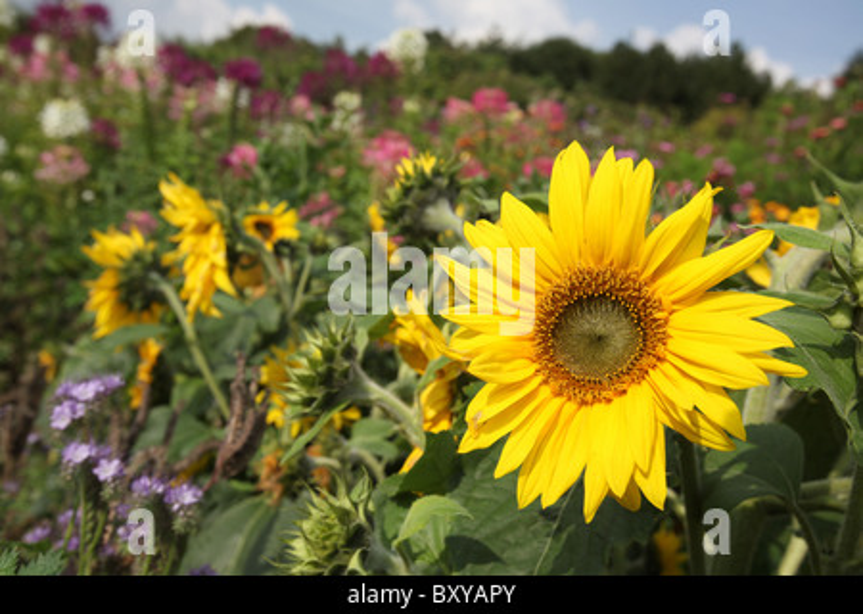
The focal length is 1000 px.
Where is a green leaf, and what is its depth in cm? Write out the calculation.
Location: (536, 528)
Edges: (457, 519), (645, 540)
Size in the image = √((645 - 457)² + (540 - 519)²) = 189 px
Real size ≈ 7.9 cm
Distance = focal length × real size / size in the image = 1000 × 7.9 / 189 = 41.8 cm
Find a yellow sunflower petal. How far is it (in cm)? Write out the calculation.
Location: (568, 202)
Edges: (566, 265), (574, 142)
Size in the image = √((574 - 566)² + (265 - 142)²) = 123 px
Real size ≈ 4.6 cm
Distance = focal length × real size / size in the image = 1000 × 4.6 / 123 = 37.4 cm
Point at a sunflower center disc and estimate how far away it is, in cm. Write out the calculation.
Location: (599, 334)
Edges: (555, 392), (639, 279)
Size in the image = √((639 - 555)² + (392 - 279)²) = 141 px
Real size ≈ 5.6 cm
Distance = focal length × real size / size in the image = 1000 × 5.6 / 141 = 39.7 cm
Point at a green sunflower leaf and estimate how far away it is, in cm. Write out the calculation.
Location: (754, 469)
Edges: (704, 492), (802, 446)
Size in the image = √((802 - 704)² + (492 - 446)²) = 108 px
Real size ≈ 4.7 cm
Distance = focal length × real size / size in the image = 1000 × 4.7 / 108 = 43.5 cm
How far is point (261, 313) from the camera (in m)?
0.677
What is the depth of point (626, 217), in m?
0.372
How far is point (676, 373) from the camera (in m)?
0.375
